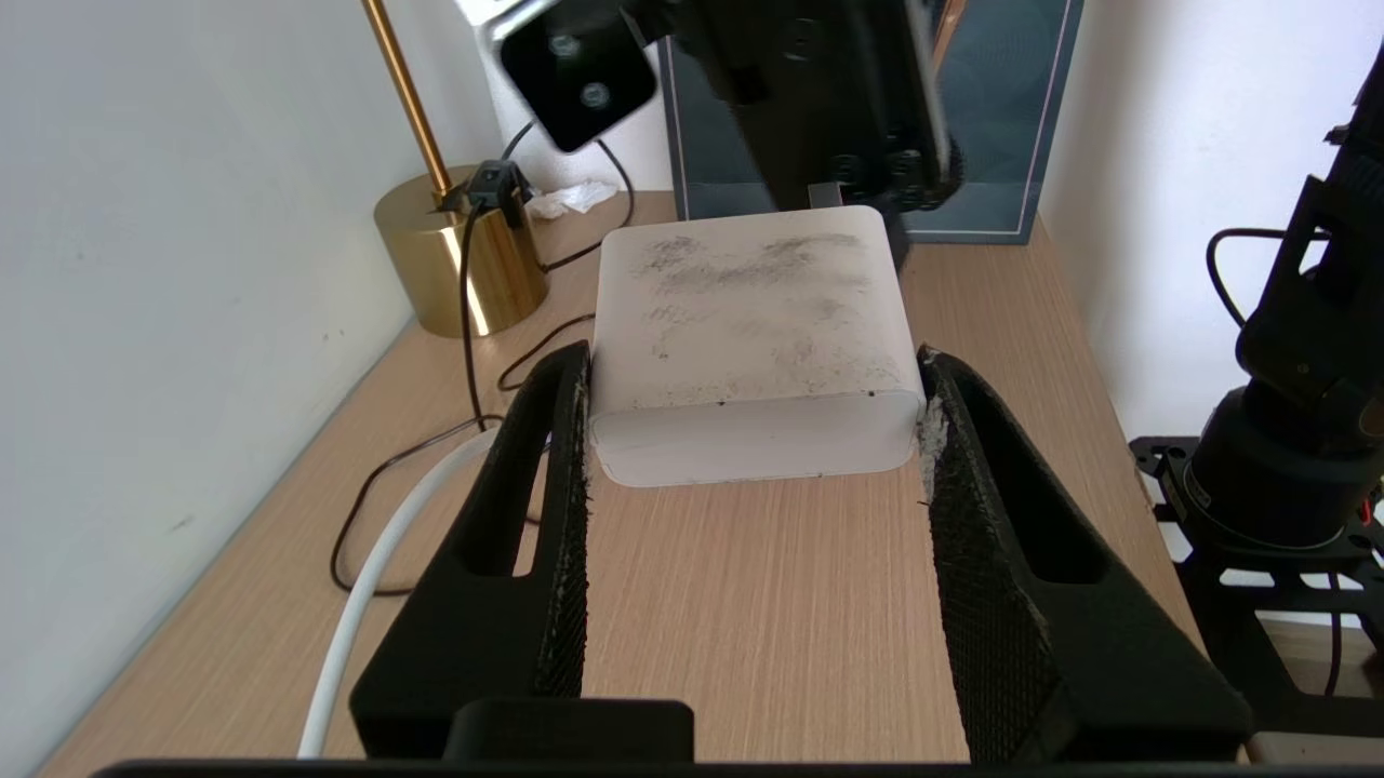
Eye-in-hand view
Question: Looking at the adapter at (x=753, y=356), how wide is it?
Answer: 5.6 centimeters

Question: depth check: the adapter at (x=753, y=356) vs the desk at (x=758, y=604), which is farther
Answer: the desk

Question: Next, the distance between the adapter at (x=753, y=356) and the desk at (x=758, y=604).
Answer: 29.6 centimeters

